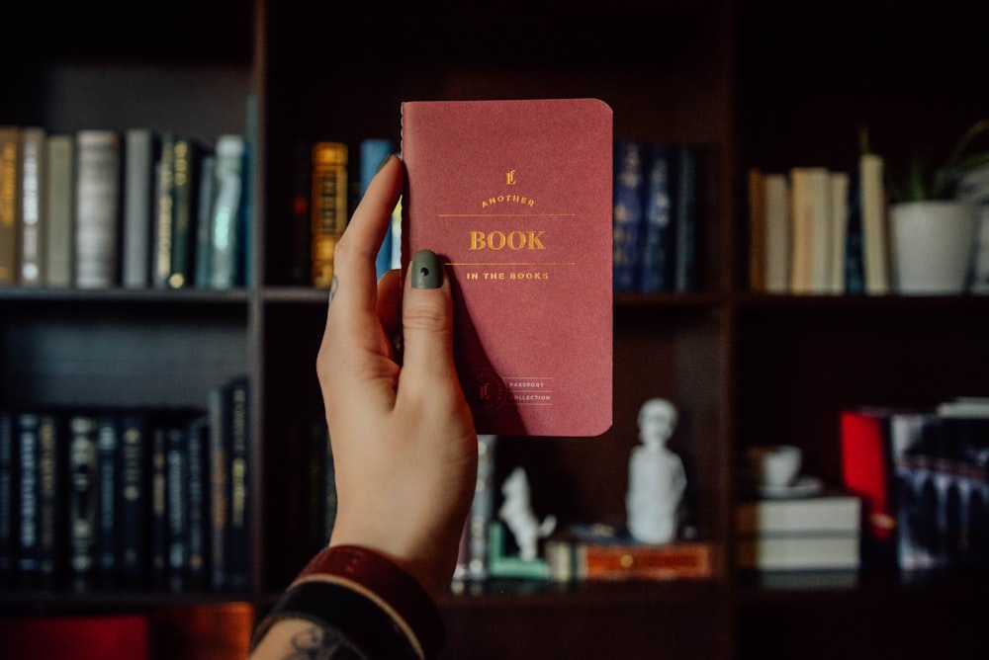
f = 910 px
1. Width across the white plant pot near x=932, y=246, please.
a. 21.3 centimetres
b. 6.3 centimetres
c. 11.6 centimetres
c
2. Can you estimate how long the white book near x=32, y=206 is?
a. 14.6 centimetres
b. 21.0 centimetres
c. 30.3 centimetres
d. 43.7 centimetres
b
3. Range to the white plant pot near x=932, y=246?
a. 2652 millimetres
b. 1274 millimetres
b
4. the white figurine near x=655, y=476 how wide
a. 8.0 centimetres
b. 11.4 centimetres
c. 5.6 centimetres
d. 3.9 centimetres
a
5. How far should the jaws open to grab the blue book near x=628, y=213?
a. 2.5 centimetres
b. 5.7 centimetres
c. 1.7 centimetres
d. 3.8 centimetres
d
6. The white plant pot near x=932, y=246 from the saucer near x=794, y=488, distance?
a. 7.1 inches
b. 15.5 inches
b
